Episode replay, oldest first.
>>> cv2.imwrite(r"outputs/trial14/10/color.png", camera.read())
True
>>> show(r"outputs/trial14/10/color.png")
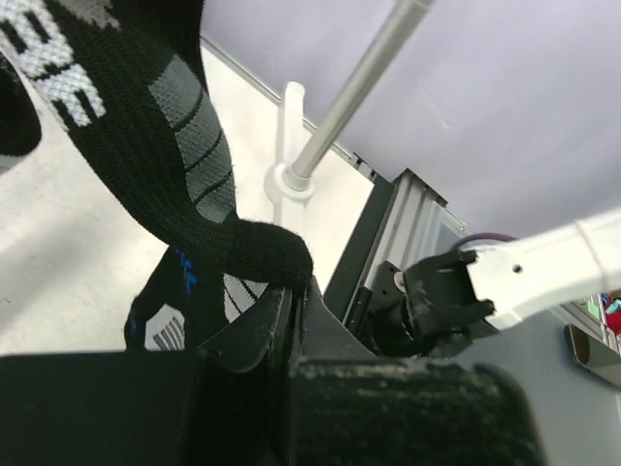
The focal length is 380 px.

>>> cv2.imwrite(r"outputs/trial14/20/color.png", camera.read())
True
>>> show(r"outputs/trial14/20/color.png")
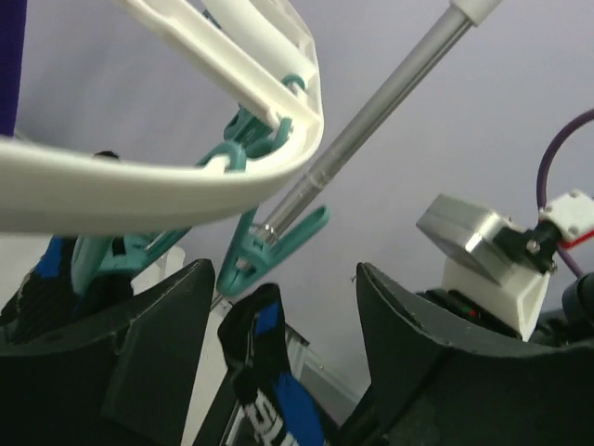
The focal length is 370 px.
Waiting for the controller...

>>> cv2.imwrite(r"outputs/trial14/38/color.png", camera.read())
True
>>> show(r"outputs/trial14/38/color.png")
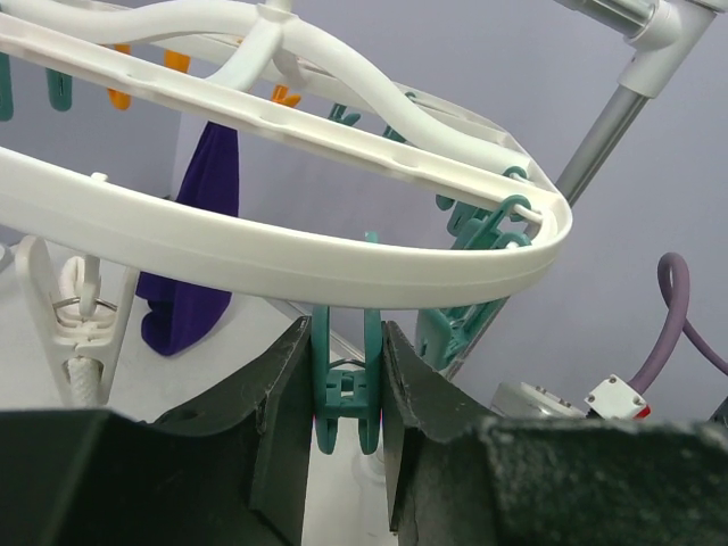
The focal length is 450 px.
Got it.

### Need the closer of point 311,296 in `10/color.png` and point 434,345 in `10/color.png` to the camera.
point 311,296 in `10/color.png`

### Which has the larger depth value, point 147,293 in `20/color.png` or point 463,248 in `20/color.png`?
point 463,248 in `20/color.png`

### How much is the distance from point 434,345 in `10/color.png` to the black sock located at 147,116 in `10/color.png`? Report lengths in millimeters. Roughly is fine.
312 millimeters

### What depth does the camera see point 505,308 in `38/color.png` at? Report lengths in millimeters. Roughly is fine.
635 millimeters

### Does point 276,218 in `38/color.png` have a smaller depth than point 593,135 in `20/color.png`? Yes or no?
no

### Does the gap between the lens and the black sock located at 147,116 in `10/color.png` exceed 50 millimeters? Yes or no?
yes

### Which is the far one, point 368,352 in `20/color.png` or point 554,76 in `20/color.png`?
point 554,76 in `20/color.png`

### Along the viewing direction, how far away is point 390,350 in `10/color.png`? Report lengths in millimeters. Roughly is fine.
397 millimeters

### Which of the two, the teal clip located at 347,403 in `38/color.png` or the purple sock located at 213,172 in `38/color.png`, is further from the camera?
the purple sock

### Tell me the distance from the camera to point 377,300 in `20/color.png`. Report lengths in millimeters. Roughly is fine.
112 millimeters

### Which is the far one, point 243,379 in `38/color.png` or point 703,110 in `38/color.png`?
point 703,110 in `38/color.png`

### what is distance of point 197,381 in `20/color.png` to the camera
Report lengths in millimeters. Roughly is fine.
523 millimeters

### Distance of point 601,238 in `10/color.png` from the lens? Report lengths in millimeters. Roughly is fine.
278 millimeters

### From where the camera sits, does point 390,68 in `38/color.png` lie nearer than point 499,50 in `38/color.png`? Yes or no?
no

